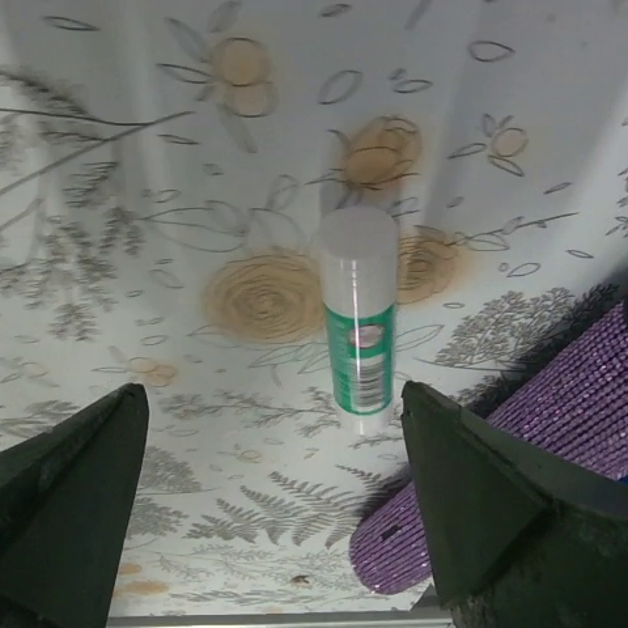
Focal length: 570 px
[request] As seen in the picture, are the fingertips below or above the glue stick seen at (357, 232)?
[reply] Below.
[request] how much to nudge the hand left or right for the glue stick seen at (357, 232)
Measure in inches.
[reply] 0.8in right.
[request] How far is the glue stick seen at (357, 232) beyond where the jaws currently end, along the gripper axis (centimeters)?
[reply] 2.4cm.
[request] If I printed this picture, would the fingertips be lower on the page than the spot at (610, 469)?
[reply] No.
